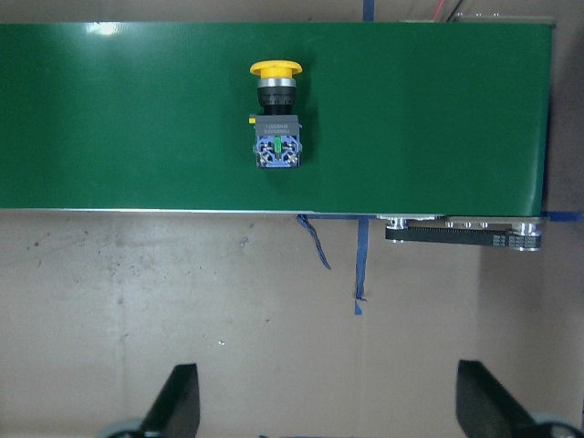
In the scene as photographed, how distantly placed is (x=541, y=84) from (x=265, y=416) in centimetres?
40.1

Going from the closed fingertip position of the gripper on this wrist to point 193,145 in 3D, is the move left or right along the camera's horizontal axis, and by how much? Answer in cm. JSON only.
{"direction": "left", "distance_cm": 9.3}

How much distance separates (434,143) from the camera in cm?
34.1

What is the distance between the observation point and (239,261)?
42.7 cm

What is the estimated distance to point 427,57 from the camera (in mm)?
334

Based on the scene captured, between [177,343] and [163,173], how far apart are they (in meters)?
0.19

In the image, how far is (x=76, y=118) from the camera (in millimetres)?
346

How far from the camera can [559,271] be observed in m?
0.42

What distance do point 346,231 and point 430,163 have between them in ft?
0.37

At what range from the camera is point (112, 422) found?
0.45 m

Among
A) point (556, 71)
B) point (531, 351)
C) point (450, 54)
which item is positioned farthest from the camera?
point (531, 351)

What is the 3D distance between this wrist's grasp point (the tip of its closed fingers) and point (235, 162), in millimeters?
221

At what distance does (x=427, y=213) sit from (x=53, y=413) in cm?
43.6

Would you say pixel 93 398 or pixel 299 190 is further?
pixel 93 398

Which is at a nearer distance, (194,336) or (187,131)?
(187,131)

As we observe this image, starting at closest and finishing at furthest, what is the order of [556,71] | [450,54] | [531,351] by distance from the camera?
1. [450,54]
2. [556,71]
3. [531,351]

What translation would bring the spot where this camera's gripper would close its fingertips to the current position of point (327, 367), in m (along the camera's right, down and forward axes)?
(0.022, 0.095, 0.276)

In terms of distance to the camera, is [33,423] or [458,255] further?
[33,423]

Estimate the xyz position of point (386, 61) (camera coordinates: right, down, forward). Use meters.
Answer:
(0.073, -0.124, 0.335)

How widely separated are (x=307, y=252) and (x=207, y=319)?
124 millimetres

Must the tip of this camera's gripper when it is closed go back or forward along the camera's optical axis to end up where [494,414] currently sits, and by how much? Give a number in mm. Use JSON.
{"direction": "back", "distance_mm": 43}

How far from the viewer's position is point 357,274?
16.73 inches

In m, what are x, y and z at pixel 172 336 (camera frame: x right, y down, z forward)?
(-0.126, 0.121, 0.437)

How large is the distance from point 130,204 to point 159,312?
0.14 m

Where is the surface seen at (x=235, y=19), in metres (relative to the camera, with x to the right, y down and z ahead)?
(-0.055, -0.188, 0.399)

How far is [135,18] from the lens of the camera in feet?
1.32

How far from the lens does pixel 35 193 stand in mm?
352
